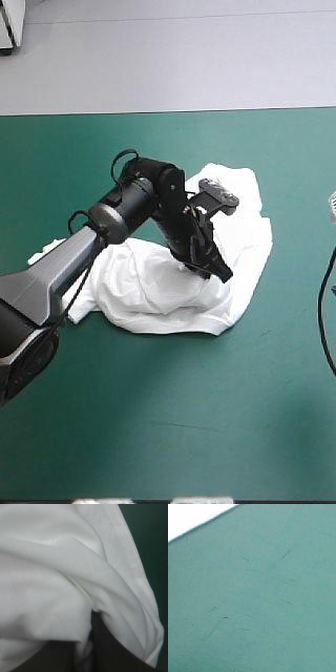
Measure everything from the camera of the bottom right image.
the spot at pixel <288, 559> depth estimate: 39.4 centimeters
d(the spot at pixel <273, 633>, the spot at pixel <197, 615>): 6.7 centimeters
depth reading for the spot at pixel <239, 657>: 36.8 centimeters
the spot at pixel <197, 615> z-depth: 37.0 centimeters
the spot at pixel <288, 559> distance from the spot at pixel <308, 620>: 6.0 centimeters
